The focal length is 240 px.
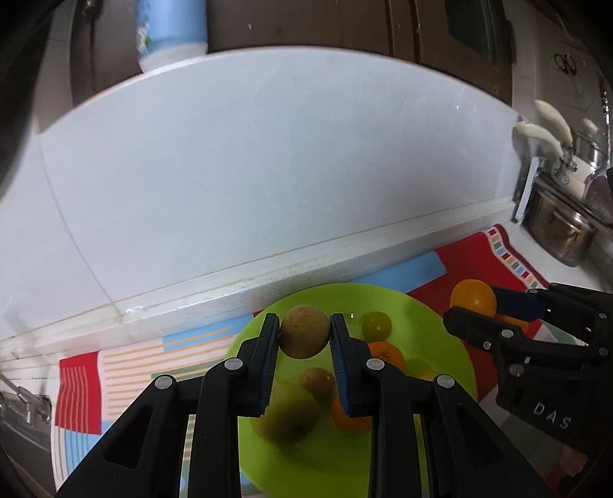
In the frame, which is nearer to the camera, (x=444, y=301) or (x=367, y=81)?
(x=367, y=81)

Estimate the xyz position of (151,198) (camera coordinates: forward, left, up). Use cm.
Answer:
(15.1, 11.9, 4.8)

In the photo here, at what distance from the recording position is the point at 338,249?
0.25m

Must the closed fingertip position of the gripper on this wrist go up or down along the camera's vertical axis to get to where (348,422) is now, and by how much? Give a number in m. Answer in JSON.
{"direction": "down", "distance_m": 0.075}

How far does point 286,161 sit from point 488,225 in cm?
38.5

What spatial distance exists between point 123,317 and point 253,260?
0.523ft

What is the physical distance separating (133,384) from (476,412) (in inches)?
10.76

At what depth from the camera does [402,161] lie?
0.21 meters

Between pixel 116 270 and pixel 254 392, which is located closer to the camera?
pixel 254 392

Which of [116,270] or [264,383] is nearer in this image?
[264,383]

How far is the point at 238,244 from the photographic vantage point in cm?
20.6

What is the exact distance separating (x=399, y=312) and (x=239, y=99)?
0.23 m

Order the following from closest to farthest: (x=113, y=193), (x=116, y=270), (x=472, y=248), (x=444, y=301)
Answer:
1. (x=113, y=193)
2. (x=116, y=270)
3. (x=444, y=301)
4. (x=472, y=248)

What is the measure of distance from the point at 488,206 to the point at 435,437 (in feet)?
1.42

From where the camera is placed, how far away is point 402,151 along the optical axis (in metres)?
0.21

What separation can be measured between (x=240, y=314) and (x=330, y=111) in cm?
20.8

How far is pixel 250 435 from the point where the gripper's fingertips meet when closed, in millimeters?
103

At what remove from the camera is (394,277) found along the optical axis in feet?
0.86

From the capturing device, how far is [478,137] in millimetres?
229

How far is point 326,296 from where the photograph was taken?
0.778ft

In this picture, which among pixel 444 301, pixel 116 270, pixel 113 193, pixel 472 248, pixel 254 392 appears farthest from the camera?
pixel 472 248

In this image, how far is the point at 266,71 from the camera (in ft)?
0.42

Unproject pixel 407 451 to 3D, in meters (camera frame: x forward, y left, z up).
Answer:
(0.040, -0.026, -0.047)

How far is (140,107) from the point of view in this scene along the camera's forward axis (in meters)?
0.11

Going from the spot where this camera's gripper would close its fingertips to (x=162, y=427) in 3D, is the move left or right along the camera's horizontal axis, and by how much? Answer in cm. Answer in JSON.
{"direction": "left", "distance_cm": 4.0}

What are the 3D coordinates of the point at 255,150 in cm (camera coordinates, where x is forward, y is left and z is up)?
(16.2, 3.7, 8.3)

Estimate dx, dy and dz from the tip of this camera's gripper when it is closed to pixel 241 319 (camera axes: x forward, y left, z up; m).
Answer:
(0.099, 0.063, -0.026)
